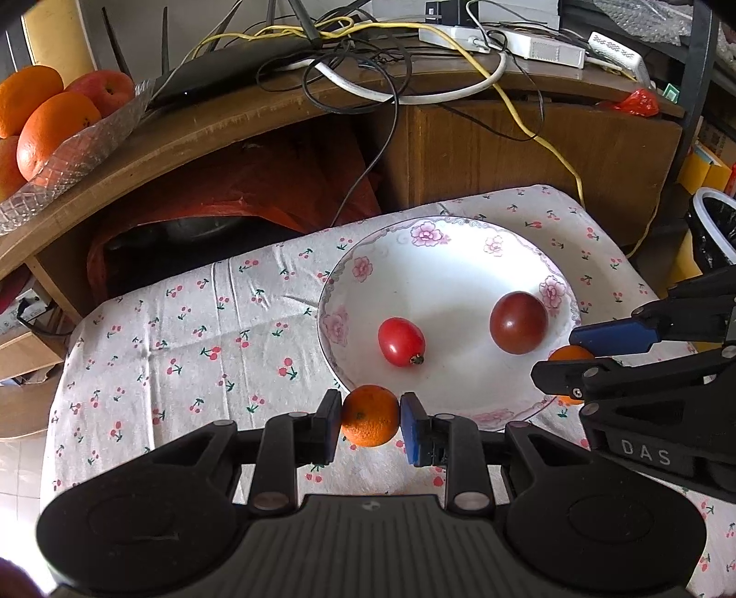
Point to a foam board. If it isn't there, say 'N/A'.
N/A

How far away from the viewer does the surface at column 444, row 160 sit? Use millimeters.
298 millimeters

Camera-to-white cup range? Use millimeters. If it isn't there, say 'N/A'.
N/A

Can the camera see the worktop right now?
yes

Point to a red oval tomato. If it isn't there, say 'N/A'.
column 401, row 341

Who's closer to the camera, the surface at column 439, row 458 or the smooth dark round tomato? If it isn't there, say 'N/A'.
the surface at column 439, row 458

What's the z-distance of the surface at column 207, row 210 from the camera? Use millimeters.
298 millimeters

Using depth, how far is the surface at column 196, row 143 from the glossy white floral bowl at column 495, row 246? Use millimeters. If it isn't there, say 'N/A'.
251 millimeters

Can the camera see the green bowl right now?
no

